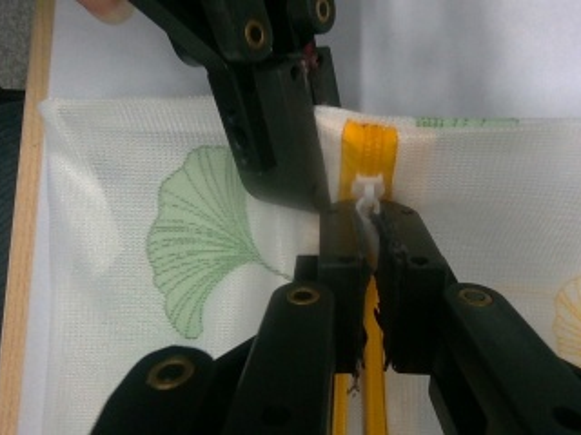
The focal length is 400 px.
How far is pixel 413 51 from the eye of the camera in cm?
14.5

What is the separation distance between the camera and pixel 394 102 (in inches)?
5.75

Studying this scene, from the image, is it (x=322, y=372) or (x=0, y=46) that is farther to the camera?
(x=0, y=46)

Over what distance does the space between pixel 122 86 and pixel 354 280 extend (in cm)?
11.9

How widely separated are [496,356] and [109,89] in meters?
0.148

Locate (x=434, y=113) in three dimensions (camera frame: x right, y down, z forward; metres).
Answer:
(0.055, -0.039, 0.144)

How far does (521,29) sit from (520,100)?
0.027 metres

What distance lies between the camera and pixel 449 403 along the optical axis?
0.067 m

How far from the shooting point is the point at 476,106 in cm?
14.2

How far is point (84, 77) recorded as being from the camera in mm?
147

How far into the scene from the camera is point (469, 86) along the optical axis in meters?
0.143

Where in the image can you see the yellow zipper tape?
(369, 144)

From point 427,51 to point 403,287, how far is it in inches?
4.29

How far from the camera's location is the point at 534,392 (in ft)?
0.153

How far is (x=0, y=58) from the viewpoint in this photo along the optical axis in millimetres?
885

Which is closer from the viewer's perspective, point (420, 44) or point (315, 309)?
point (315, 309)

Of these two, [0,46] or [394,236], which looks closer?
[394,236]

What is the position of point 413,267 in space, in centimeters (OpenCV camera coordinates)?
(2.3, 0.9, 7.0)
